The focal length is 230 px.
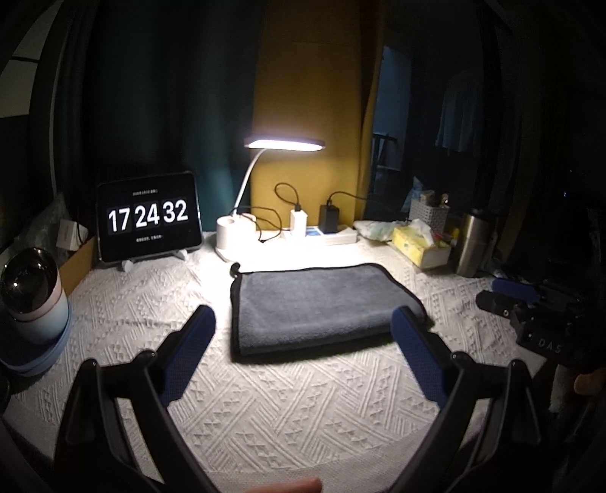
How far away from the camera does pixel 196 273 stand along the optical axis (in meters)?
0.413

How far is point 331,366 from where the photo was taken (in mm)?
267

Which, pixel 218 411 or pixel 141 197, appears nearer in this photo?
pixel 218 411

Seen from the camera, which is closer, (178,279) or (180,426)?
(180,426)

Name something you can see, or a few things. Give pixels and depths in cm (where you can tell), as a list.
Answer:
- grey towel [318, 303]: 36.9 cm
- white textured tablecloth [264, 409]: 20.5 cm
- tablet clock [148, 220]: 43.1 cm
- lit desk lamp [284, 144]: 35.6 cm
- round mug [30, 292]

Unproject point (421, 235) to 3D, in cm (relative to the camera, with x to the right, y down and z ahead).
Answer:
(27.6, -2.2, 48.6)

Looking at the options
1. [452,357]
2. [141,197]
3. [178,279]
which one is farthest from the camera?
[141,197]

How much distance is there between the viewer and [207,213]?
1.811ft

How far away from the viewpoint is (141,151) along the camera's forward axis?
42.5cm

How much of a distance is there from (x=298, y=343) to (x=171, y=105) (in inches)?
21.79

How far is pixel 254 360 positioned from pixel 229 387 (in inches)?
2.01

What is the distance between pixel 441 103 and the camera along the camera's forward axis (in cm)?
141.5

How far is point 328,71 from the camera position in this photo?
0.420 meters

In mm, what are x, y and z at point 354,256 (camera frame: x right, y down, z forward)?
(127, 28, 549)

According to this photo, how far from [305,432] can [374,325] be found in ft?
0.583

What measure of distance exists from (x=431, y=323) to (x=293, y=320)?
0.778 ft

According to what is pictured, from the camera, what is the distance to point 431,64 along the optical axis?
131.0cm

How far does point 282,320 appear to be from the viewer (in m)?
0.321
